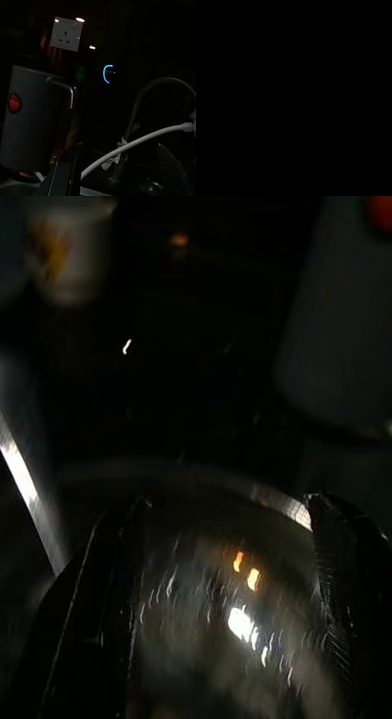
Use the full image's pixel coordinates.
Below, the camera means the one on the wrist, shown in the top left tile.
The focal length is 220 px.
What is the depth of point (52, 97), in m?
0.50
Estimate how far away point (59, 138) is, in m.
0.55
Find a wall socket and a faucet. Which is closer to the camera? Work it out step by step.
Wall socket: pixel (66, 32), depth: about 59.8 cm
Faucet: pixel (165, 80), depth: about 49.6 cm
Compare the depths: 49.6 < 59.8
Closer: faucet
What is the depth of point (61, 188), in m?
0.07
